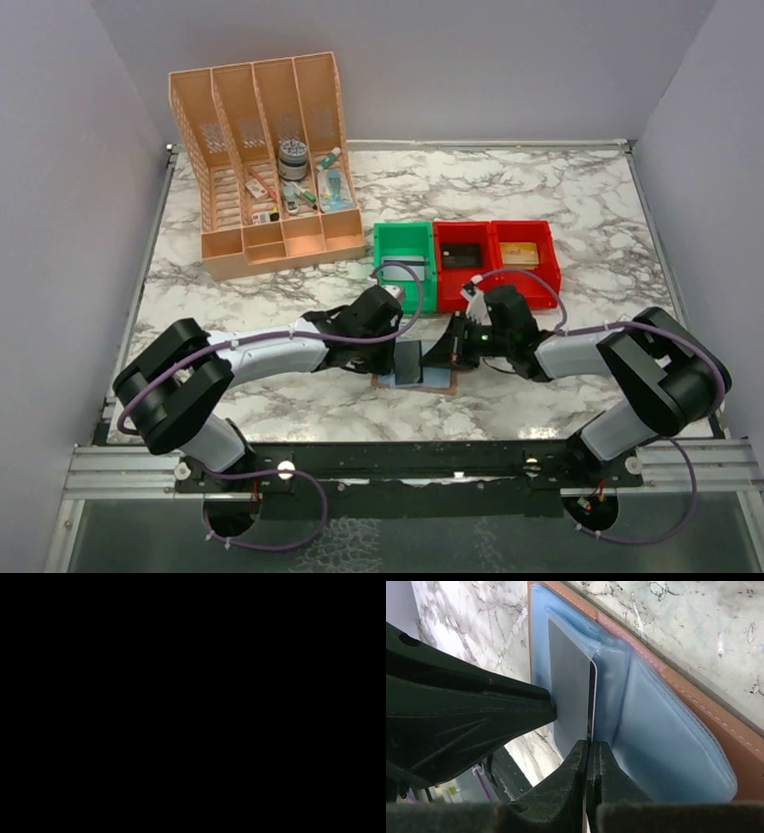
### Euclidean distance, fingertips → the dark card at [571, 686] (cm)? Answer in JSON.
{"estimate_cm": 3}

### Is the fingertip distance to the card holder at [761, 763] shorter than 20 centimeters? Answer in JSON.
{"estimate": true}

